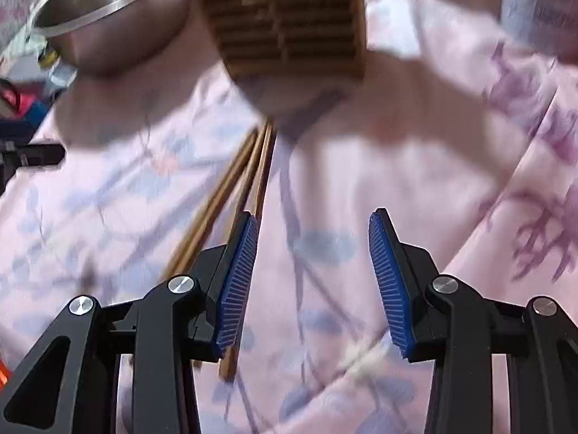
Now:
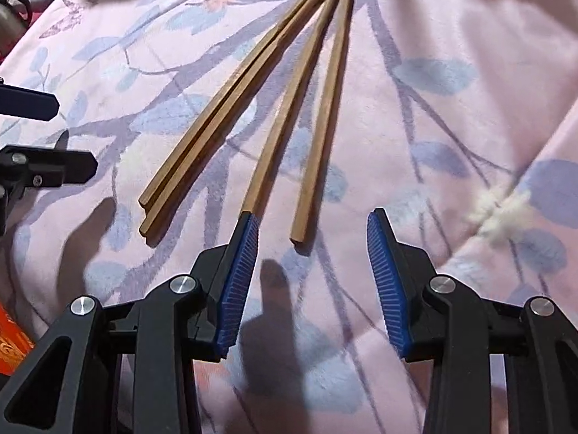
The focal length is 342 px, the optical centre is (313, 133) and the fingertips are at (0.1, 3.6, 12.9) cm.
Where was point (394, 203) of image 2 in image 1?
[285, 356]
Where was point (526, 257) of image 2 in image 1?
[382, 391]
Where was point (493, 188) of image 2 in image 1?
[359, 343]
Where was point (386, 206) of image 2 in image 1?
[280, 358]
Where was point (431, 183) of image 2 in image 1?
[311, 341]
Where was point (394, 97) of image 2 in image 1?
[291, 271]
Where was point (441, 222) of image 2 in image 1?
[316, 369]
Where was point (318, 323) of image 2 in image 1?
[237, 425]
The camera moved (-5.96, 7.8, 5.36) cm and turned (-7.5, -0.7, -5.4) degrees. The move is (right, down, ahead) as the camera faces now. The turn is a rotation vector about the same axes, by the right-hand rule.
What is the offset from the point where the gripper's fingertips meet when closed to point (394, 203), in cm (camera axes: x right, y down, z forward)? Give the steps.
Match in image 1: (285, 356)
Lens distortion: too large to triangulate
Estimated depth ≈ 13.6 cm
Right of the camera = (x - centre x) × depth / focal length = (394 - 313) × 13.6 / 342 = 3.2 cm
Down from the camera = (y - centre y) × depth / focal length = (203 - 133) × 13.6 / 342 = 2.8 cm
From the fingertips = (right, down, depth) - fingertips = (3.2, 2.8, 13.6) - (0.1, 3.6, 12.9) = (3.1, -0.8, 0.7) cm
Would the fingertips close on that exact spot? maybe
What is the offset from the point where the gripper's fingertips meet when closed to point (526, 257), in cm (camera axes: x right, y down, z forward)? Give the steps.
Match in image 1: (382, 391)
Lens distortion: too large to triangulate
Estimated depth ≈ 11.3 cm
Right of the camera ≈ 8.7 cm
Down from the camera ≈ 5.1 cm
From the fingertips = (right, down, depth) - fingertips = (8.7, 5.1, 11.3) - (0.1, 3.6, 12.9) = (8.6, 1.5, -1.6) cm
Would the fingertips close on that exact spot? no
